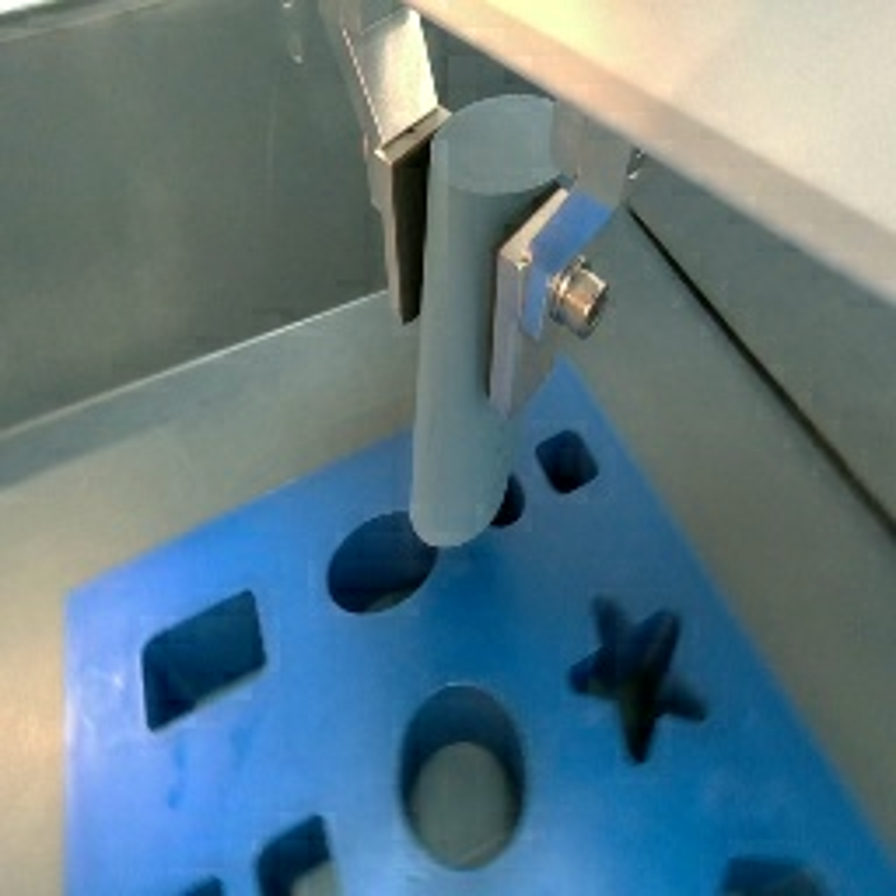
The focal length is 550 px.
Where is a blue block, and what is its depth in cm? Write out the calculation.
Position in the image: (253, 708)
Opposite edges: (68, 631), (740, 631)
Apparent size = 740 − 68 = 672 px
Physical size ≈ 24.7 cm
Depth = focal length × physical size ÷ apparent size = 550 × 24.7 ÷ 672 = 20.2 cm
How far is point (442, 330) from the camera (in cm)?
13.7
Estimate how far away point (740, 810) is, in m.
0.166
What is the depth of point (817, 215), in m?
0.061
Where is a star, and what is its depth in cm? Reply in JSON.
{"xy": [631, 663], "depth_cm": 20.7}
